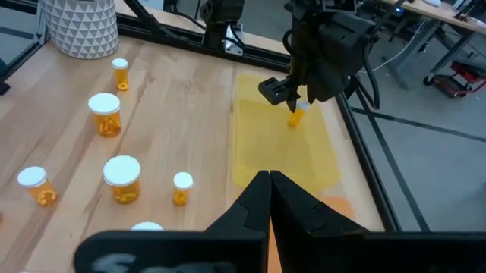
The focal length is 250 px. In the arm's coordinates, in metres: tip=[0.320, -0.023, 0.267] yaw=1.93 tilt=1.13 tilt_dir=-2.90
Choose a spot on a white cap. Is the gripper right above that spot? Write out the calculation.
White cap: pixel (122, 166)
Going straight down, the gripper lands: below the image
Error right in the image ~ -0.125 m
Error up in the image ~ 0.133 m
Image right, in the arm's axes = (cos(yaw), sin(yaw)) = (cos(1.93), sin(1.93)) = (-0.352, 0.936)
Image up, in the arm's axes = (-sin(yaw), cos(yaw)) = (-0.936, -0.352)
Move = error right * image right + error up * image up = -0.125 * (-0.352, 0.936) + 0.133 * (-0.936, -0.352) = (-0.080, -0.164) m
Goal = tip + move = (0.320, -0.023) + (-0.080, -0.164) = (0.240, -0.187) m
Length of the move = sqrt((-0.080)**2 + (-0.164)**2) = 0.182 m
Lined up (within 0.02 m)? 0.182 >= 0.02, so no
